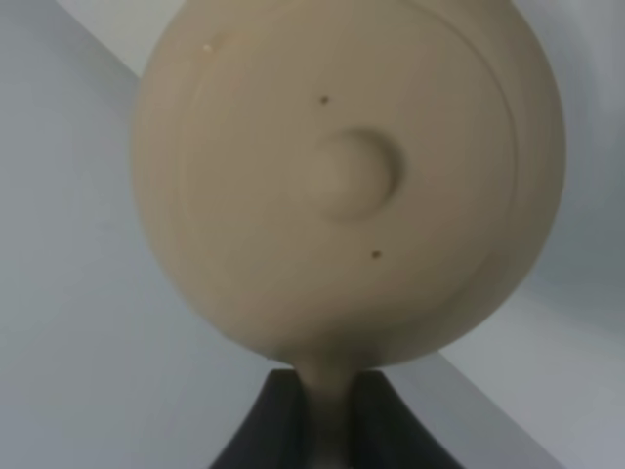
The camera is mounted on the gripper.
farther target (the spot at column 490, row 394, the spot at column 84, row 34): The spot at column 84, row 34
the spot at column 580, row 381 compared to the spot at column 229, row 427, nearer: The spot at column 580, row 381
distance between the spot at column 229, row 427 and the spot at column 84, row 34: 10 inches
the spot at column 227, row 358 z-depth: 14 inches
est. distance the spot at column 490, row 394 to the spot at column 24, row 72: 13 inches
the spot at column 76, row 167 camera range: 14 inches
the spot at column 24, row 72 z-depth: 14 inches
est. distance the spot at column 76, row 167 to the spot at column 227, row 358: 6 inches
